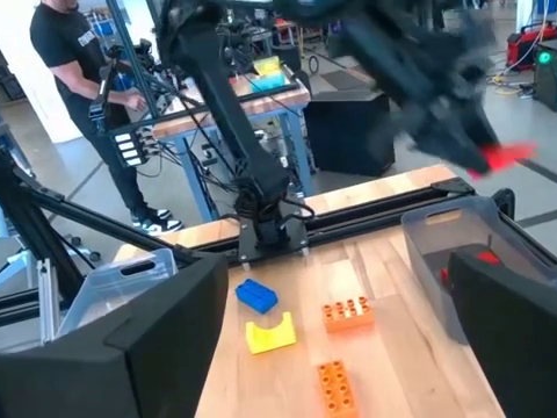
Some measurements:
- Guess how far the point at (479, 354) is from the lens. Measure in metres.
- Approx. 0.09 meters
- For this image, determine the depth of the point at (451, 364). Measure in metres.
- Approx. 0.41 meters
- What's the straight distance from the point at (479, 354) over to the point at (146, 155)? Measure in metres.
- Approx. 1.99 meters
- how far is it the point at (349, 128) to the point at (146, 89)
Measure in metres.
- Approx. 1.30 meters
